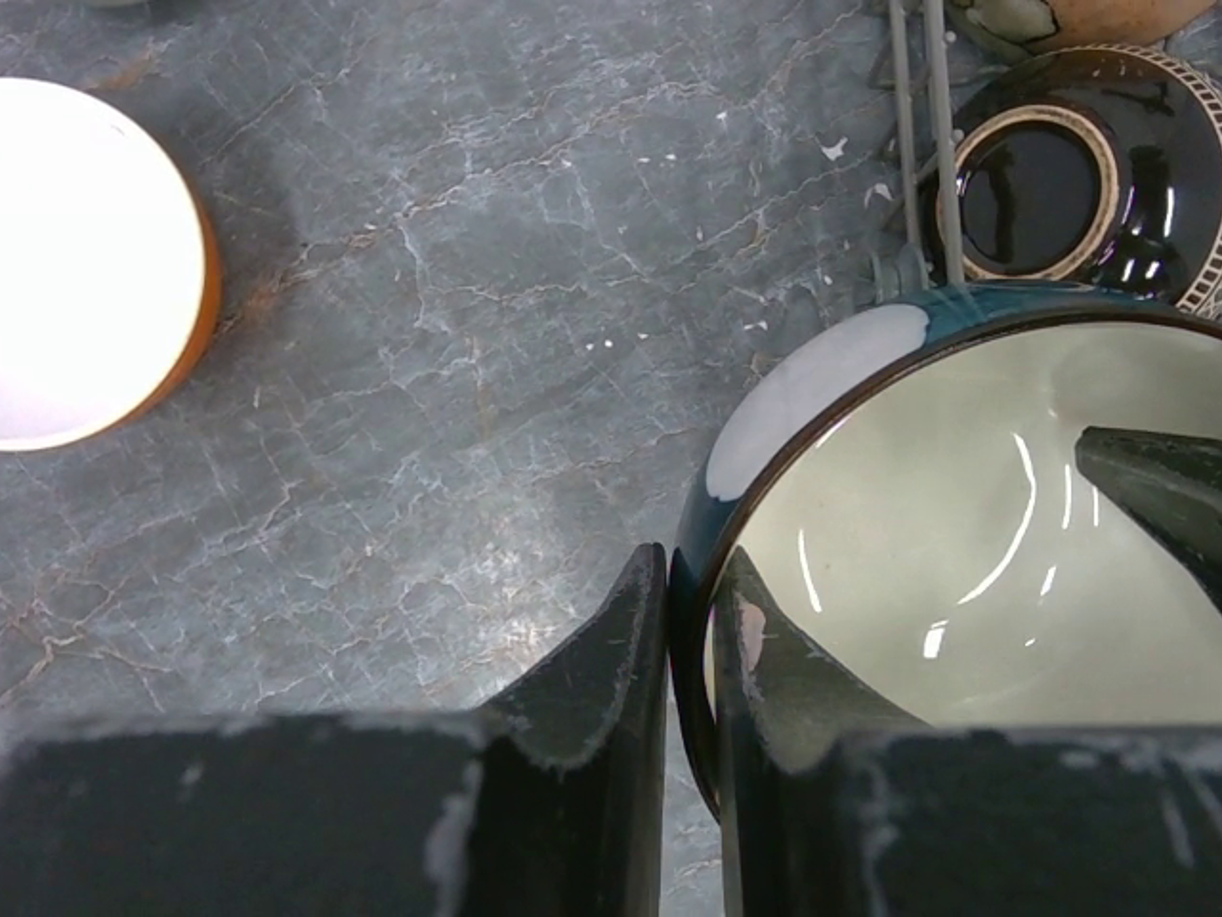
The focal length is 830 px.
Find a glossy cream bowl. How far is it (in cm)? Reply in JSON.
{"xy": [50, 291], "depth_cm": 26.1}
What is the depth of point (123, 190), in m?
0.261
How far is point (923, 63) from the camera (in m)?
0.329
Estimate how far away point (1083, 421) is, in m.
0.158
